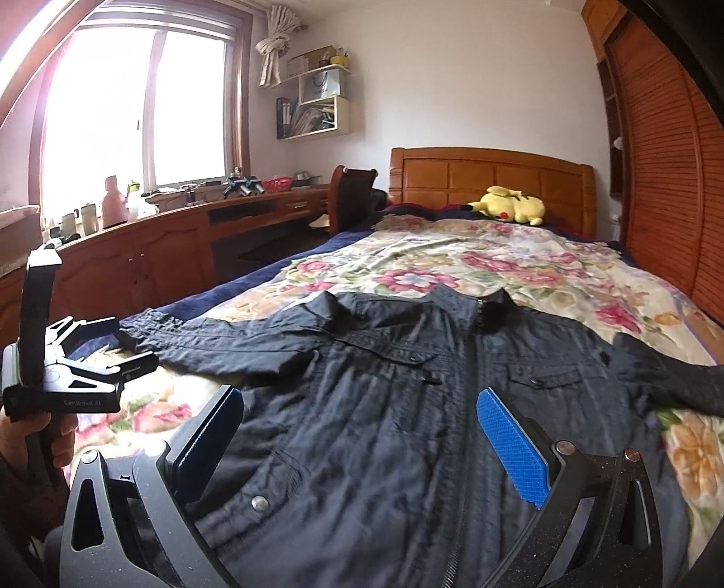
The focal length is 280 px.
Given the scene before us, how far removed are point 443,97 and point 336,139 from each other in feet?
2.77

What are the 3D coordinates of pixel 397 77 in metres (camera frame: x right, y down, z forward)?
(0.268, -1.659, 1.514)

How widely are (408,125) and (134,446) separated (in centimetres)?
210.8

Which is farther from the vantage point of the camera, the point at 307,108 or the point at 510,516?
the point at 307,108

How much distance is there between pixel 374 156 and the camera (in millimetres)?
1810

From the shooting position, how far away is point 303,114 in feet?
5.90

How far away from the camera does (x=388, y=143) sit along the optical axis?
1.74m

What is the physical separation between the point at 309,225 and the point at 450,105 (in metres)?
1.29

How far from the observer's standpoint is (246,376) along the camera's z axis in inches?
11.65

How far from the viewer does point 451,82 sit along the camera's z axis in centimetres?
141.9

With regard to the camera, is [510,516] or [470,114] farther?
[470,114]

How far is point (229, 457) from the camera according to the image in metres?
0.20

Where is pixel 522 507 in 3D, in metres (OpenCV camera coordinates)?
(0.104, 0.127, 0.126)

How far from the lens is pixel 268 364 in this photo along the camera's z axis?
29.4cm

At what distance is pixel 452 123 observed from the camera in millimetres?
1553

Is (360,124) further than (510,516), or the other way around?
(360,124)

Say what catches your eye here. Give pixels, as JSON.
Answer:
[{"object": "chair", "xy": [350, 194]}, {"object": "wooden headboard", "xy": [489, 180]}, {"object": "wooden desk", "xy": [180, 235]}, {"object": "yellow plush toy", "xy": [511, 206]}, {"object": "dark navy jacket", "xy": [407, 407]}, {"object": "slatted wooden wardrobe", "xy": [669, 158]}]

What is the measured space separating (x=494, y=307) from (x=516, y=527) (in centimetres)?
31.7
